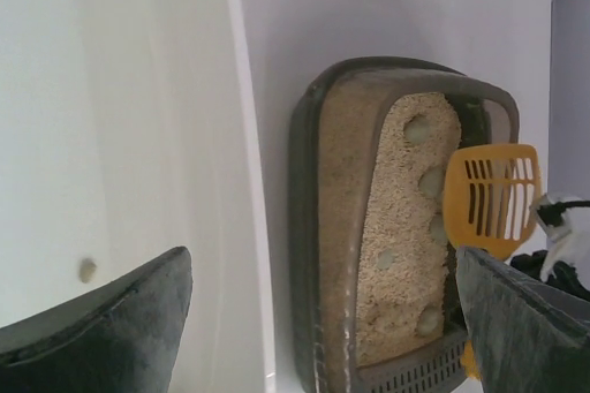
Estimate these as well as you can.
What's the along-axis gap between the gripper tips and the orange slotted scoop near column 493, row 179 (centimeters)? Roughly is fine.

24 centimeters.

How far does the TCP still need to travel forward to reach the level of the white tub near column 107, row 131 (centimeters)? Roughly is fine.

16 centimeters.

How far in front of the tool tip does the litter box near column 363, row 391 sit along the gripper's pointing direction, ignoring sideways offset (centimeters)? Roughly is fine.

4 centimeters.

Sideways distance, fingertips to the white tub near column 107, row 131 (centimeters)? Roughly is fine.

16 centimeters to the left.

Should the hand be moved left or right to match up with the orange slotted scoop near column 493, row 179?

Right.

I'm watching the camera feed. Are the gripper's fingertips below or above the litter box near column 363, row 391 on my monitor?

Above.

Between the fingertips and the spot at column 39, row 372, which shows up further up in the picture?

The fingertips.

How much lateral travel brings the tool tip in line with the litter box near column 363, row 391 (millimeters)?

33 millimeters to the right.

